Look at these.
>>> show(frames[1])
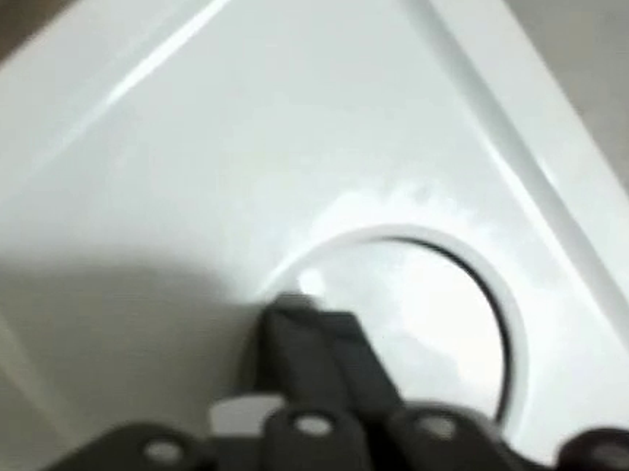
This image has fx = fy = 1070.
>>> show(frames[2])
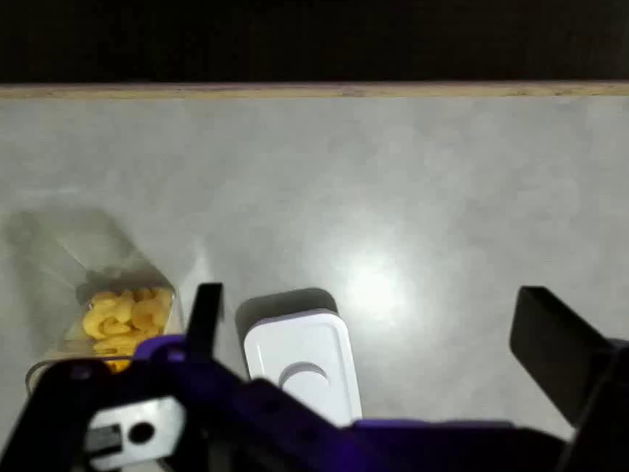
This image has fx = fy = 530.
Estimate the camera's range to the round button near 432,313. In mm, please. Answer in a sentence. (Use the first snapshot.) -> Measured from the camera, the round button near 432,313 is 188 mm away.
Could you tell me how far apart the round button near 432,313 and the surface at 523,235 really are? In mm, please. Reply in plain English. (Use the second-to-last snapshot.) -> Straight-line distance, the round button near 432,313 to the surface at 523,235: 20 mm.
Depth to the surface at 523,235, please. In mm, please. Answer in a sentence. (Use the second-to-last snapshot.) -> From the lens, the surface at 523,235 is about 190 mm away.
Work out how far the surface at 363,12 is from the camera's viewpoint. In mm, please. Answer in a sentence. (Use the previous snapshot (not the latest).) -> The surface at 363,12 is at a depth of 171 mm.
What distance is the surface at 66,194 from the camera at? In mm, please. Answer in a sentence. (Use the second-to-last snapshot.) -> From the lens, the surface at 66,194 is about 158 mm away.
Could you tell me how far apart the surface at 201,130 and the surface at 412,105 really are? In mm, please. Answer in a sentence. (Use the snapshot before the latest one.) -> The vector from the surface at 201,130 to the surface at 412,105 has a length of 35 mm.
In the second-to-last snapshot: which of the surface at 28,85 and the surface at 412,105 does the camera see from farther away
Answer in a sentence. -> In terms of distance to the camera, between the surface at 28,85 and the surface at 412,105 the larger belongs to the surface at 412,105.
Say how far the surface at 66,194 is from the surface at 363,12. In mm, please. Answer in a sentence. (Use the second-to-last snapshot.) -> Taking depth into account, the surface at 66,194 and the surface at 363,12 are 54 mm apart.
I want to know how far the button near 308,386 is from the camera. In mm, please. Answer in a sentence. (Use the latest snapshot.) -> In camera coordinates, the button near 308,386 has a depth of 553 mm.
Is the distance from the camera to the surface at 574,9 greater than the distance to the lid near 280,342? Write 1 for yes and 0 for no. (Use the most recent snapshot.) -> 1
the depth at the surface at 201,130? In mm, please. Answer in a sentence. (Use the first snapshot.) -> The surface at 201,130 lies at roughly 165 mm from the camera.
